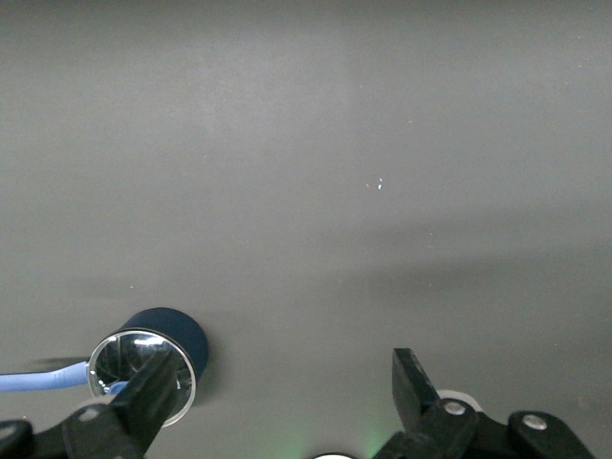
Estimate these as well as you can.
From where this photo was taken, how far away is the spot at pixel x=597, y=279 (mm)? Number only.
593
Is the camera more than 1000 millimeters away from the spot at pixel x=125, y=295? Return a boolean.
False
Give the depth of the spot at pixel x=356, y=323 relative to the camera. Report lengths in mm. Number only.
630
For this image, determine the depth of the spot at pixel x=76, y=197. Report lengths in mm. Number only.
595
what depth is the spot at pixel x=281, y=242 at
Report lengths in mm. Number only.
600
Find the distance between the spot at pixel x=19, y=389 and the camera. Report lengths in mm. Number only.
599
